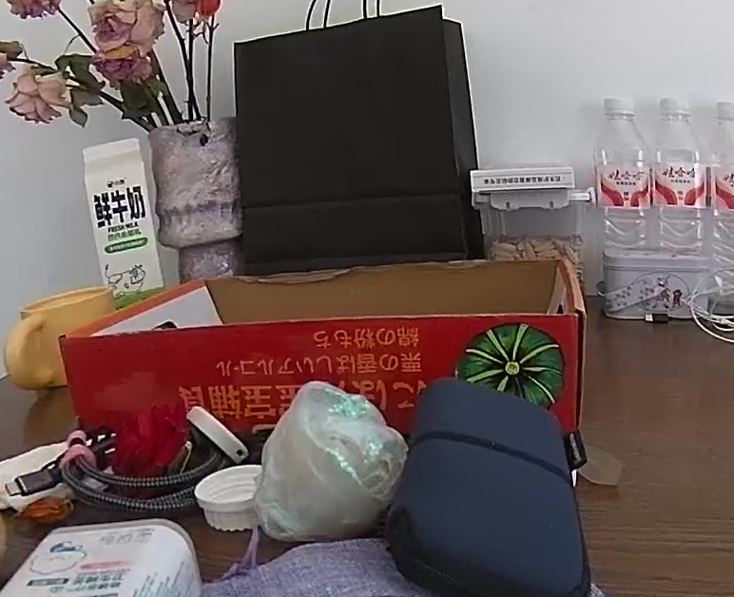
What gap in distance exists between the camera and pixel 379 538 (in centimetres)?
27.7

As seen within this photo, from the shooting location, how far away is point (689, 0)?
2.314 feet

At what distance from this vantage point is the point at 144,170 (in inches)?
31.55

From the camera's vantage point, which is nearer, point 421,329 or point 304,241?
point 421,329

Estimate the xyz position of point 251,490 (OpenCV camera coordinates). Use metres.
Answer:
(-0.054, 0.087, 0.316)

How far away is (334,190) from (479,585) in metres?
0.60

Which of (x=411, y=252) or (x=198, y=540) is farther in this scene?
(x=411, y=252)

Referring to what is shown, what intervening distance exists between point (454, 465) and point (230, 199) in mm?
625

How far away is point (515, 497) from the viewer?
240mm

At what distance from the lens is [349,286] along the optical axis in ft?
2.04

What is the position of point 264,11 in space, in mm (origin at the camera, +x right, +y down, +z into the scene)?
(-131, -381, 868)

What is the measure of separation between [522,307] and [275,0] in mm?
542

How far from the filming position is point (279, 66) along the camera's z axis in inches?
30.27

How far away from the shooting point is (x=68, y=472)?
1.104ft

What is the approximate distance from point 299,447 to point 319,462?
12 millimetres

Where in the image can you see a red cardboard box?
[323,371]

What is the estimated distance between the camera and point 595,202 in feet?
2.35

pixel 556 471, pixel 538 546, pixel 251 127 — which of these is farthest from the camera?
pixel 251 127
